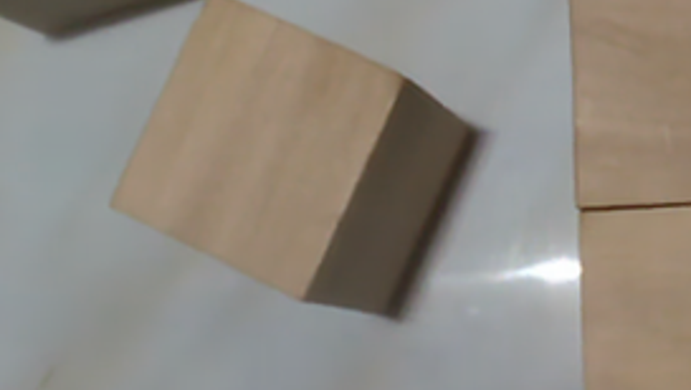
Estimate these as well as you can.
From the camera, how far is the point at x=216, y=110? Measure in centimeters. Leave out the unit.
24.4
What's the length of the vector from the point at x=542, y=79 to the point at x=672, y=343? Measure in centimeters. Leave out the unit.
8.7
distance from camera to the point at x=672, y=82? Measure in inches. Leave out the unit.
8.3
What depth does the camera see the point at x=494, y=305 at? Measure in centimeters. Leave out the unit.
26.8
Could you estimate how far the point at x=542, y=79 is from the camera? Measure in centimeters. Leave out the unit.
27.2
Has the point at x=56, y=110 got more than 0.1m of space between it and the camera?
Yes
